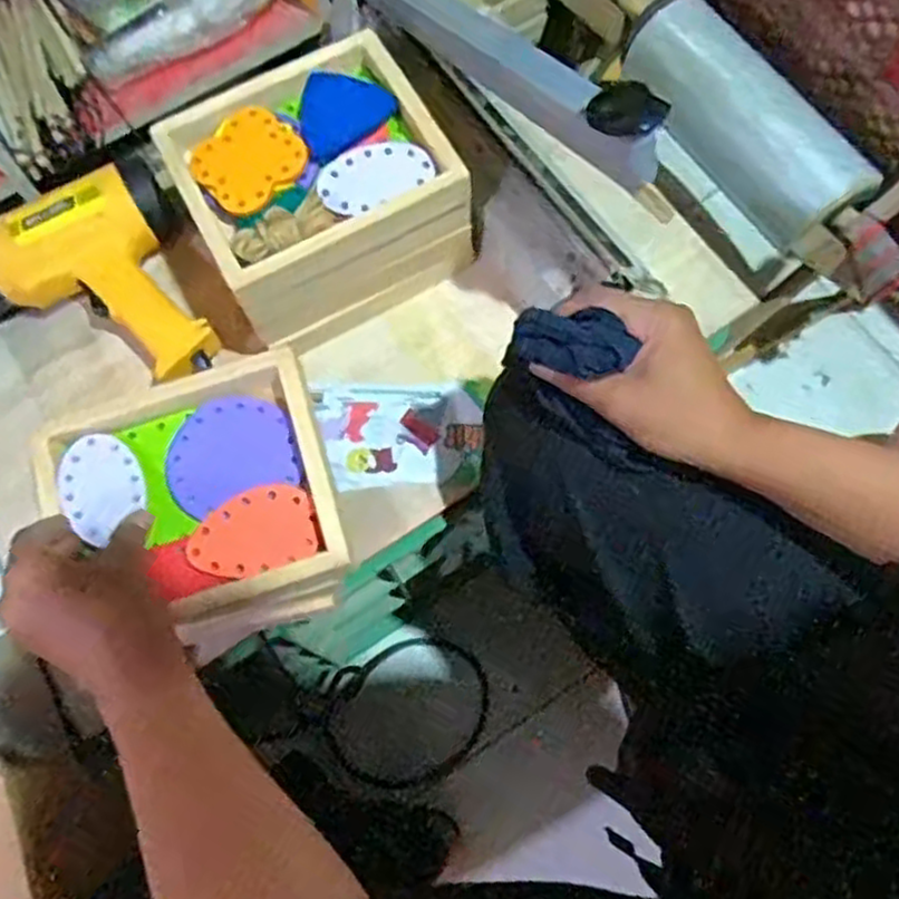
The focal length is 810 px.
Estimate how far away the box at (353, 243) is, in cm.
63.2
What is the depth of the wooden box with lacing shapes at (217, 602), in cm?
53.8
